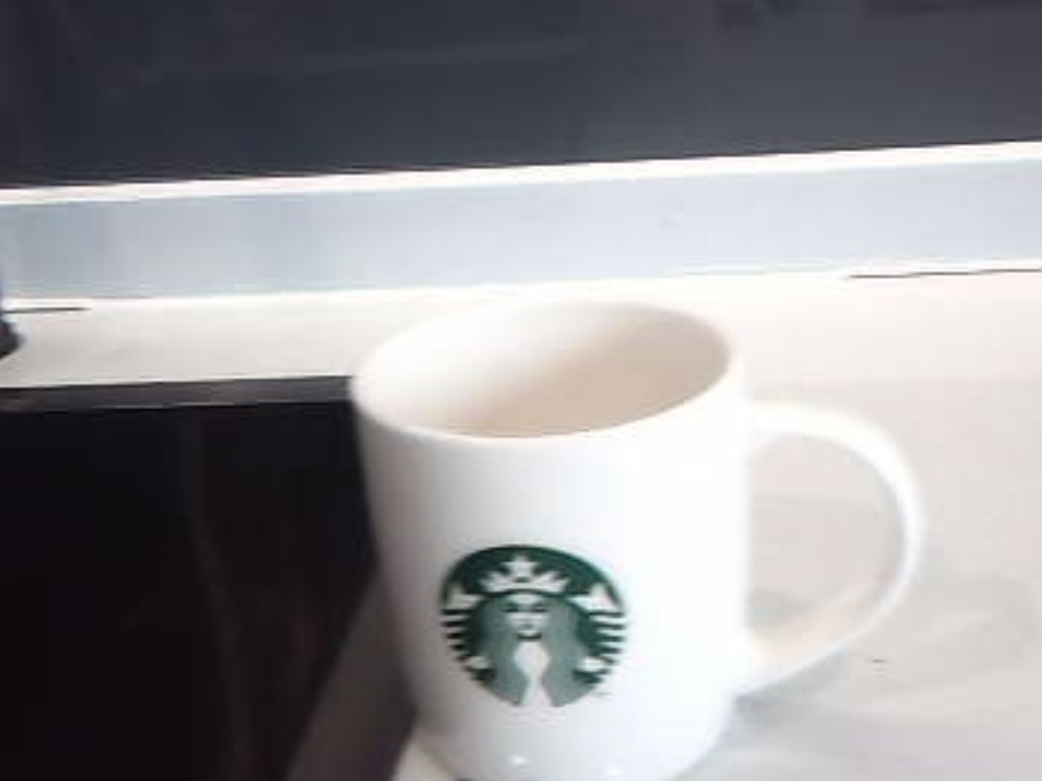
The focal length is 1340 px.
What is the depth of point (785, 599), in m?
0.368
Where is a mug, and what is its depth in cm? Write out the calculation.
Position in the image: (552, 539)
Opposite edges: (389, 592), (911, 470)
Apparent span = sqrt((911 - 389)**2 + (592 - 470)**2) = 536 px
Real span ~ 11.6 cm
Depth = focal length * real span / apparent span = 1340 * 11.6 / 536 = 29.0 cm
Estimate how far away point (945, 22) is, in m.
0.608
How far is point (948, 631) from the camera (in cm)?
35.0
